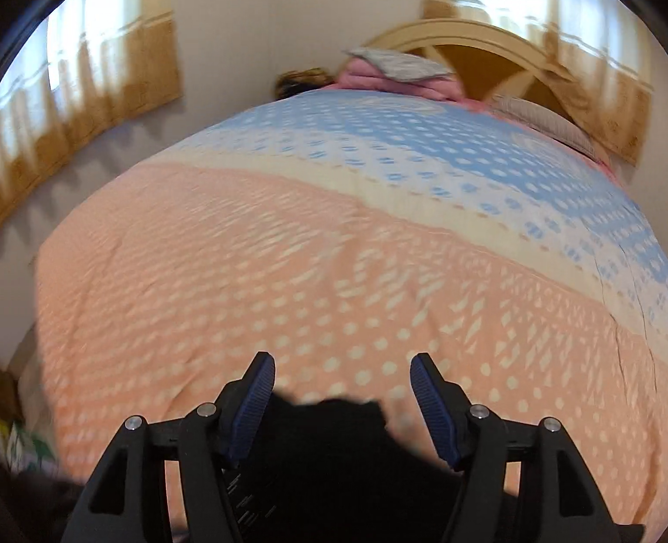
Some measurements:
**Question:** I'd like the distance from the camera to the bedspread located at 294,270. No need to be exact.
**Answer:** 10 in

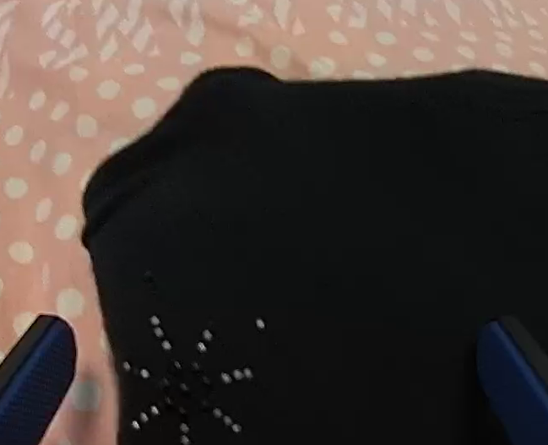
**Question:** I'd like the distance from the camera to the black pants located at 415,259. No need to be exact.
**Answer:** 5 in

